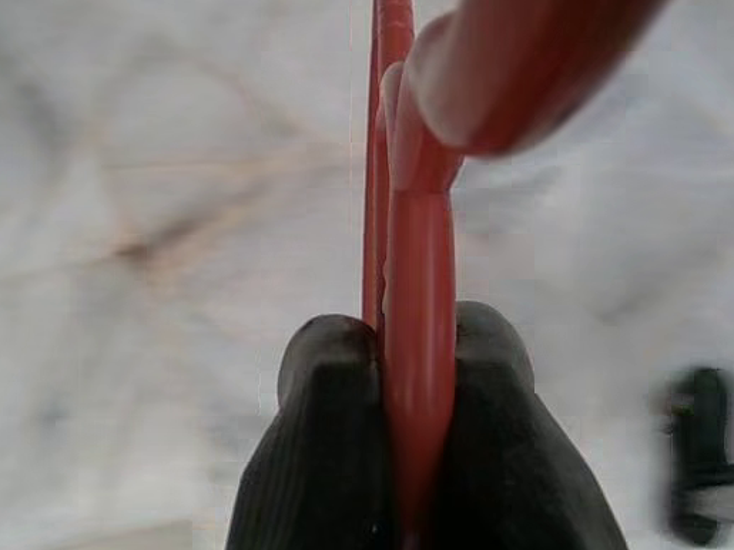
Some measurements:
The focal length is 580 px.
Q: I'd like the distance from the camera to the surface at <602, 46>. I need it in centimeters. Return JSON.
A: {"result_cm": 6.7}
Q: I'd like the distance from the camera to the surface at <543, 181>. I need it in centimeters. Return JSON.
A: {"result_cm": 63.7}
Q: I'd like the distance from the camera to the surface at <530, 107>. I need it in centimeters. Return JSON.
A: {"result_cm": 7.4}
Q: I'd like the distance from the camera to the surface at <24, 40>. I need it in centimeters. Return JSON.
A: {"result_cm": 83.2}
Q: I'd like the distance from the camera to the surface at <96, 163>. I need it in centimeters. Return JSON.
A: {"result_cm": 72.3}
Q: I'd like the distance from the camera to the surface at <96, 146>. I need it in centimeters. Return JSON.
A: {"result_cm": 73.6}
